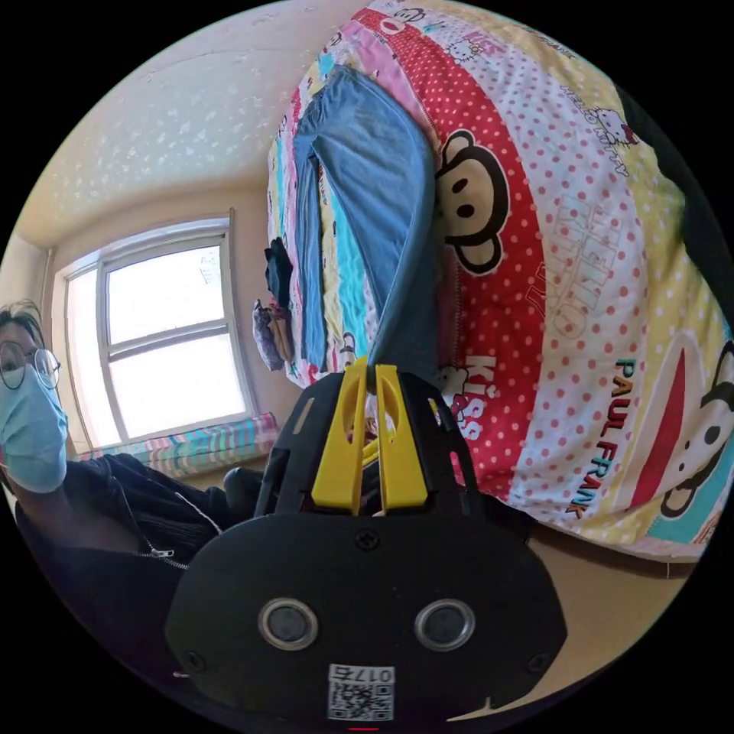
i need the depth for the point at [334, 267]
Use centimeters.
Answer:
47.5
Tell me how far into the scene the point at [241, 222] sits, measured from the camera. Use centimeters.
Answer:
125.8
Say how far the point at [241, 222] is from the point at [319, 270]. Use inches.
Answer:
57.6
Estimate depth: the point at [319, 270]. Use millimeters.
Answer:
532
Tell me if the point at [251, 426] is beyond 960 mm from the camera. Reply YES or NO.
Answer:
YES.
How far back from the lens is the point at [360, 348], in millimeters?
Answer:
454
